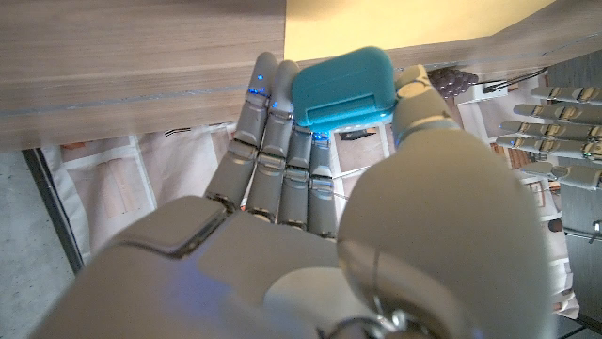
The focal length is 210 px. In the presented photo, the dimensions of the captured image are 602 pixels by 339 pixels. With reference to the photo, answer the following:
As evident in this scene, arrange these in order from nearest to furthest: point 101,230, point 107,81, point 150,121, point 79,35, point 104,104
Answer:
point 79,35, point 107,81, point 104,104, point 150,121, point 101,230

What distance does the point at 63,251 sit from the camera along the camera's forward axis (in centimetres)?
52.1

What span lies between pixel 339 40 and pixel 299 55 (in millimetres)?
48

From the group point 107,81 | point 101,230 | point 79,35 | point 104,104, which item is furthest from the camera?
point 101,230

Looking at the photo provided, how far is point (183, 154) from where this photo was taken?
0.54m

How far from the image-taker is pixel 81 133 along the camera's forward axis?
1.368 feet

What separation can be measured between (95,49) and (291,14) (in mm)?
165

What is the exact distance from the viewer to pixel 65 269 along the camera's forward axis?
1.721 feet

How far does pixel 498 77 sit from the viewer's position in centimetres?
63.1

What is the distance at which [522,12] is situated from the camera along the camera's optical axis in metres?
0.24

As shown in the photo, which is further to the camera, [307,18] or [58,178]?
[58,178]

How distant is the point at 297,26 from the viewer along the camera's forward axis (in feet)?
0.64

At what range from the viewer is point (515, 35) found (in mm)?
311

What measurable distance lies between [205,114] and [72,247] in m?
0.46

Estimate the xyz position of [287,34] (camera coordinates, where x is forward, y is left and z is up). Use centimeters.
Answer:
(20.2, 1.0, 12.5)

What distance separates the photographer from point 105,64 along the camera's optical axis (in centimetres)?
19.9

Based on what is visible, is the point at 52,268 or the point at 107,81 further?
the point at 52,268

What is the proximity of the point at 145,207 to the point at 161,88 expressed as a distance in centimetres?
38.0

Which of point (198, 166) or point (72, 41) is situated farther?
point (198, 166)

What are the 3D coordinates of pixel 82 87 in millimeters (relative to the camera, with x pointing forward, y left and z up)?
(233, 240, 90)

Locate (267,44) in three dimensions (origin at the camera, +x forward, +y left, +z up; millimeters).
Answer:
(215, 31, 124)

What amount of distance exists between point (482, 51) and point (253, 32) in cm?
39.7
